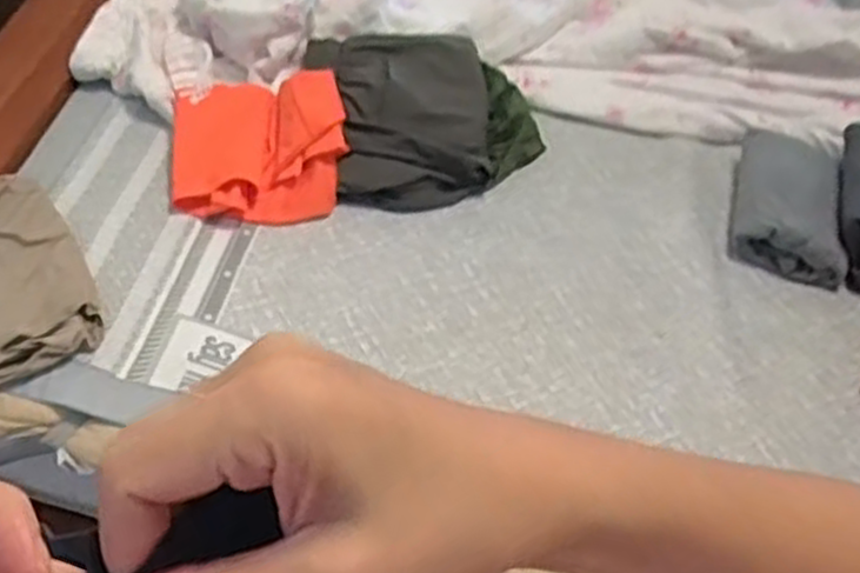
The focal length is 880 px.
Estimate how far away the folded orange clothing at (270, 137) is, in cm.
124.6
